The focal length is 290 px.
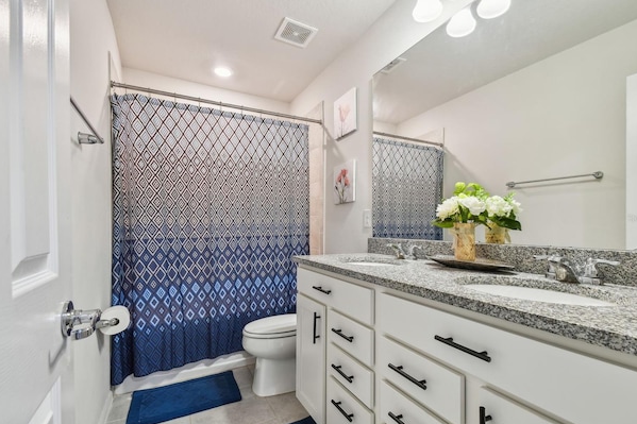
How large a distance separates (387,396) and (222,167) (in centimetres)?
178

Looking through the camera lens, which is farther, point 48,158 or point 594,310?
point 594,310

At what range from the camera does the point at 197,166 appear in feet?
6.82

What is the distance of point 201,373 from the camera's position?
2076 millimetres

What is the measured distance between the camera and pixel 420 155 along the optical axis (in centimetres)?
169

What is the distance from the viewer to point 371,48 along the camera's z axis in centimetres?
196

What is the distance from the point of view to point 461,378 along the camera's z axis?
0.71 metres

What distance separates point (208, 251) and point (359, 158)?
124 cm

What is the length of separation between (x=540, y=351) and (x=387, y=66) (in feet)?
5.65

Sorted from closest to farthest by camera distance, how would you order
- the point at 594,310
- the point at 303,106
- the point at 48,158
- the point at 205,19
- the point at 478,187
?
the point at 48,158, the point at 594,310, the point at 478,187, the point at 205,19, the point at 303,106

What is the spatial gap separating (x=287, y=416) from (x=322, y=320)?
71 cm

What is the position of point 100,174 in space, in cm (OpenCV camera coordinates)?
(-116, -20, 161)

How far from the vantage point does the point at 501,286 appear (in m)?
0.99

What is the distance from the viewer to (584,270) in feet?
2.98

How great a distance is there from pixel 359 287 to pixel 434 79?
121 centimetres

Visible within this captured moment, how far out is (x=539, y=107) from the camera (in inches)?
43.4

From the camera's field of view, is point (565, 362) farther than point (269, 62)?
No

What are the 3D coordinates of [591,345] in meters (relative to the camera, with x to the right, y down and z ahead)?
(0.48, 0.24, 0.50)

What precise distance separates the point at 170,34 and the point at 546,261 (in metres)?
2.54

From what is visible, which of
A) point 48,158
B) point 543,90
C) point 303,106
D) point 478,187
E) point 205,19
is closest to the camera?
point 48,158

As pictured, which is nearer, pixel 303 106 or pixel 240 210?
pixel 240 210

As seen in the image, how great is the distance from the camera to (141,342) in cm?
188

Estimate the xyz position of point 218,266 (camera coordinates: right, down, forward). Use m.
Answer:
(-0.71, 0.39, 2.12)
